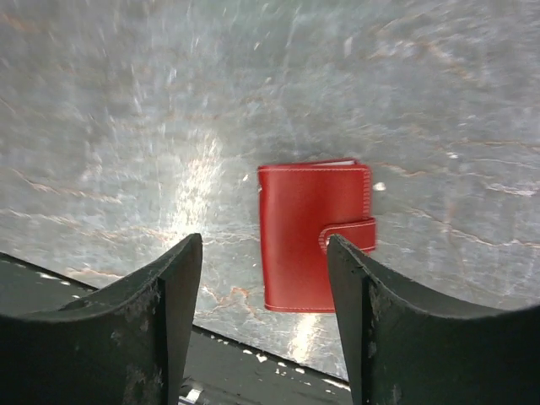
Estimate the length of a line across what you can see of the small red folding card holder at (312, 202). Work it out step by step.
Real size ≈ 10.7 cm
Edges: (314, 162), (322, 312)
Size in the image = √((322 - 314)² + (312 - 162)²) = 150 px
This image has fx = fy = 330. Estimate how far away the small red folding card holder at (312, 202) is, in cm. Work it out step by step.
Distance from the camera = focal length × real size / size in the image = 330 × 10.7 / 150 = 23.5 cm
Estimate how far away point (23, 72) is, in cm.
26.2
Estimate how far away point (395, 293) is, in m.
0.08
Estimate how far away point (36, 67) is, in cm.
26.0
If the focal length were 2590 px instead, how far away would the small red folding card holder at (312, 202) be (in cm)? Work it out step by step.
Distance from the camera = focal length × real size / size in the image = 2590 × 10.7 / 150 = 184.8 cm
